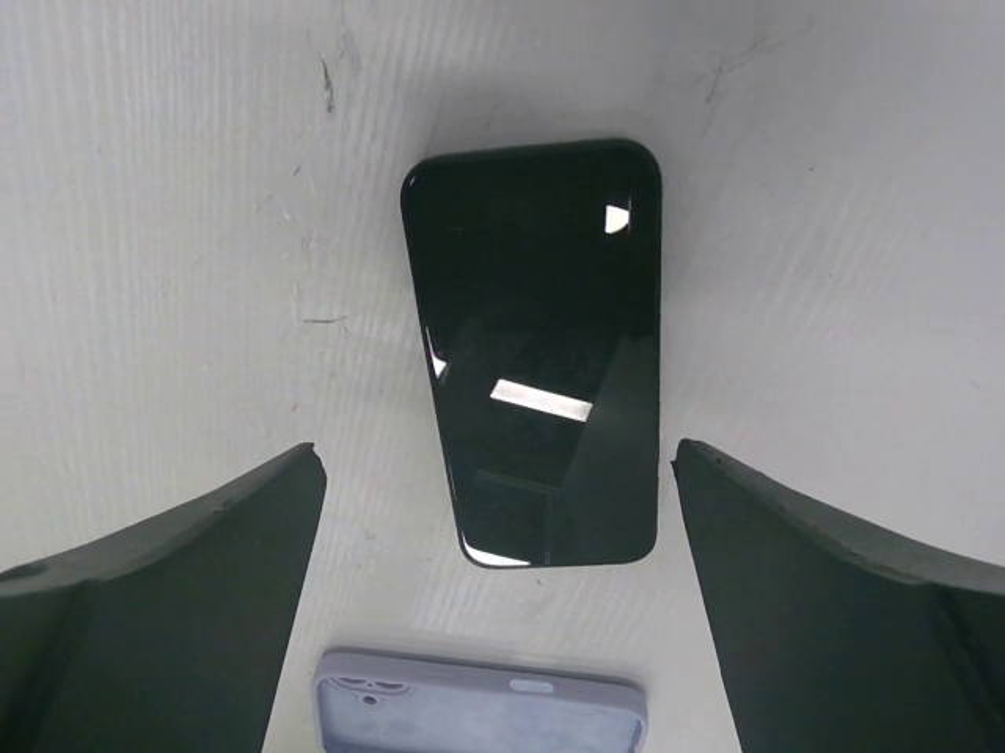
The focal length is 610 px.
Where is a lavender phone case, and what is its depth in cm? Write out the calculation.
Position in the image: (479, 706)
Edge pixels: (316, 700), (644, 700)
Size in the image = 644 − 316 = 328 px
True size ≈ 15.3 cm
Depth = focal length × true size ÷ size in the image = 610 × 15.3 ÷ 328 = 28.5 cm
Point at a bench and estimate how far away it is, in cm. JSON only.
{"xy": [157, 236], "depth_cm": 18.6}
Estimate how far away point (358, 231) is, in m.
0.181
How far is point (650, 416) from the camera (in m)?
0.199
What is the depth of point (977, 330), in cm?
18.2
